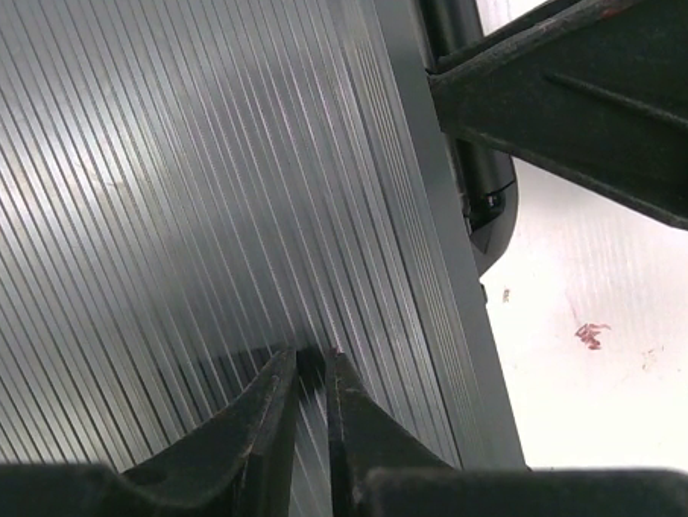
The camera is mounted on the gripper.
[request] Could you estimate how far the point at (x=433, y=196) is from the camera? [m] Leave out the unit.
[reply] 0.153
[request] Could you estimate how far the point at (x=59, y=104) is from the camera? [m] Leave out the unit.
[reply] 0.133
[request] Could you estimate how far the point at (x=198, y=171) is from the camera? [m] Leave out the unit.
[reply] 0.141
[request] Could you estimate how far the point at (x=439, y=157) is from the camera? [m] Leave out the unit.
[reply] 0.154
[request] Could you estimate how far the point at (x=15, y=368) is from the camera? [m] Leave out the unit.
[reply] 0.140
